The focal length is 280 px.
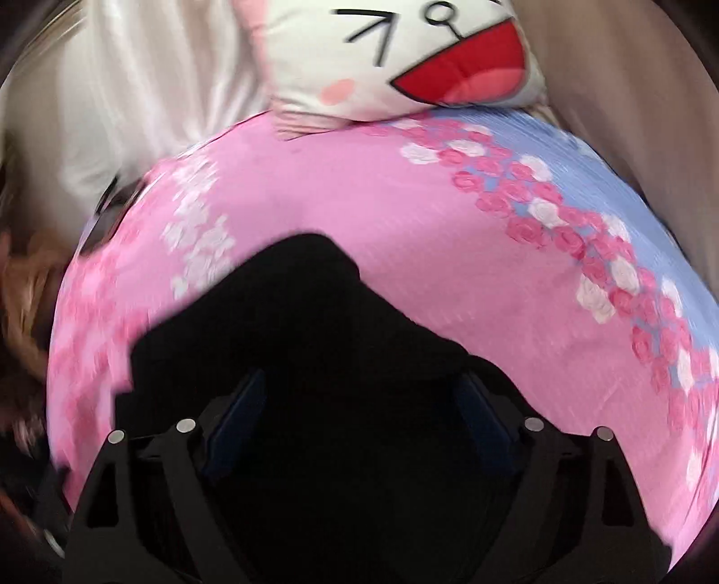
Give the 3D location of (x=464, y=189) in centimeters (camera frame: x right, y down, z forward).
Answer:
(8.3, -8.0, 19.4)

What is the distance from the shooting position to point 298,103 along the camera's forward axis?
0.247m

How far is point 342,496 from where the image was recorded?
0.087 metres

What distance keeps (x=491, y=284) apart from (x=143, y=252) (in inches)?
11.46

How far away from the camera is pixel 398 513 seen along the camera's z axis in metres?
0.081

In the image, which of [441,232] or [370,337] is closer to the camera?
[370,337]

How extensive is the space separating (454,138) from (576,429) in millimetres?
272

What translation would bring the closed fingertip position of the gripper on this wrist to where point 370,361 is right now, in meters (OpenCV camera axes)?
(0.004, -0.005, -0.007)

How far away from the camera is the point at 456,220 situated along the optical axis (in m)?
0.177

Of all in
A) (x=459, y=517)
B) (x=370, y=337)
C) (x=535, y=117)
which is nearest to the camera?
(x=459, y=517)

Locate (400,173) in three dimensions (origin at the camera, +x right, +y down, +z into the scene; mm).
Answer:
(35, -98, 211)

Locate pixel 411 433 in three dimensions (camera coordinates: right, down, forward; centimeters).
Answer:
(2.2, 5.8, 10.3)

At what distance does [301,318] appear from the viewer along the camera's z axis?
142 millimetres

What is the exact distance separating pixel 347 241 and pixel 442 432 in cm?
12.6

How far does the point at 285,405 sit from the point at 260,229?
13.1 centimetres

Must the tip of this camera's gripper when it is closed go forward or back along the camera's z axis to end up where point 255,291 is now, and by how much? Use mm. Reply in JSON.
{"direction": "forward", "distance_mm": 29}

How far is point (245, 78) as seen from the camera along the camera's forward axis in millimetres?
307

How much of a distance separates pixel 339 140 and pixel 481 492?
1.001 feet

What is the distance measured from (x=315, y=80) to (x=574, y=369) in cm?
32.5

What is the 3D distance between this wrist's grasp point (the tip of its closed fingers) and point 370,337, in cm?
1.6

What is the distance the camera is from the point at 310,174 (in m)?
0.226

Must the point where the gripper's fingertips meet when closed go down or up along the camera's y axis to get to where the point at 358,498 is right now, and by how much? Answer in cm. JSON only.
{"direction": "down", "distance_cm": 4.5}

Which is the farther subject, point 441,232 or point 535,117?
point 535,117

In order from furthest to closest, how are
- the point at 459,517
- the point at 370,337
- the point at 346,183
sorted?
the point at 346,183 > the point at 370,337 > the point at 459,517

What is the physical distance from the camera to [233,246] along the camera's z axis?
187 mm

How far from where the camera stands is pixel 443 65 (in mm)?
201
